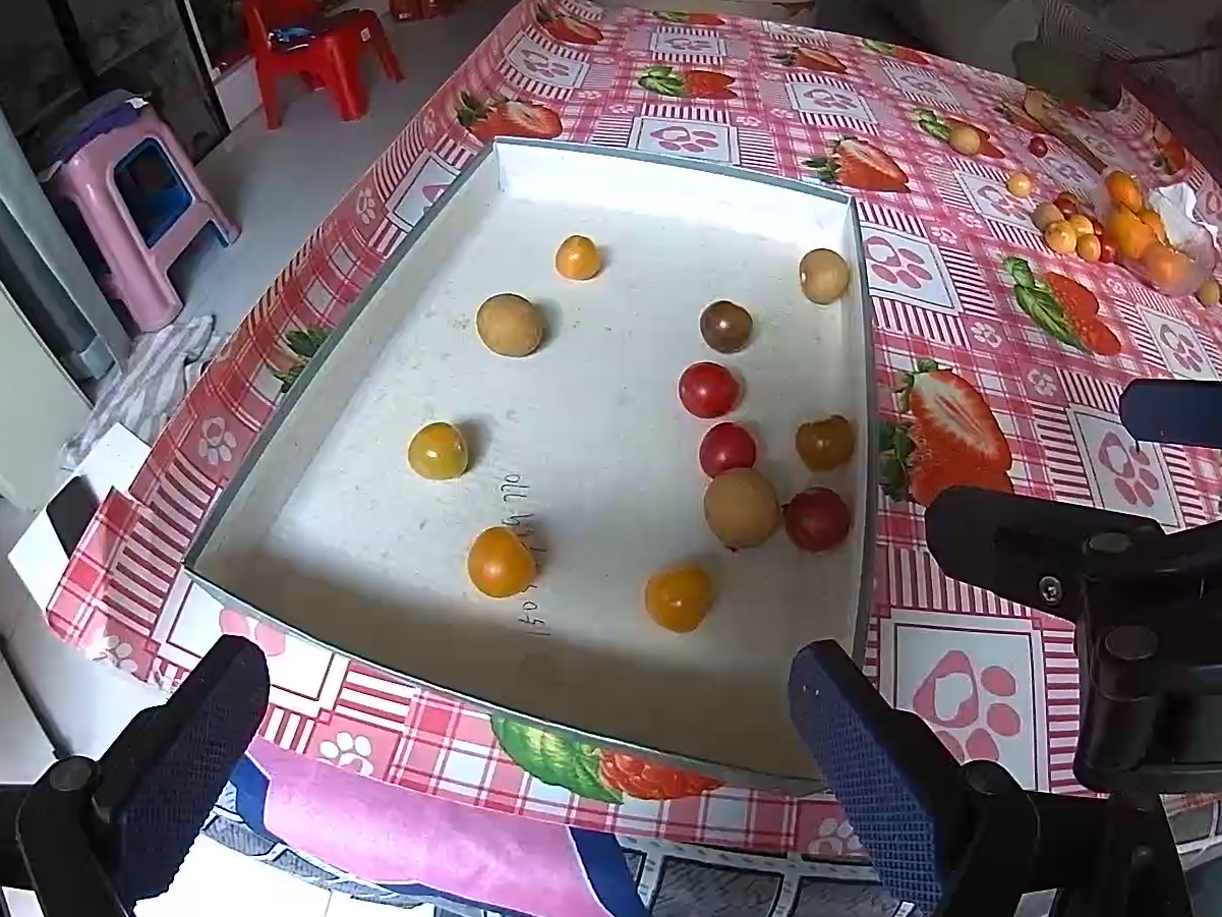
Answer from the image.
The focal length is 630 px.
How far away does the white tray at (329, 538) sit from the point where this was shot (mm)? Roughly 224 mm.
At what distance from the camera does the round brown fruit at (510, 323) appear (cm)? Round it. The camera is 25 cm from the round brown fruit at (510, 323).
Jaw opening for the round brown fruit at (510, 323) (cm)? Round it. About 3 cm, judging by the image.
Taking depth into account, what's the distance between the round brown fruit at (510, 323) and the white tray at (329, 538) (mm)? ~111 mm
